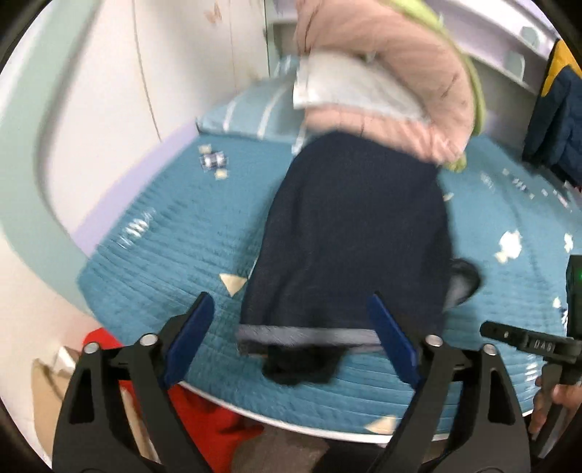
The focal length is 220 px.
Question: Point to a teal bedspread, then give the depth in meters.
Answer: (175, 226), 0.369 m

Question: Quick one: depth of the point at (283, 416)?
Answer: about 0.183 m

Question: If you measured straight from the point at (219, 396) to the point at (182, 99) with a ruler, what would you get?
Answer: about 0.627 m

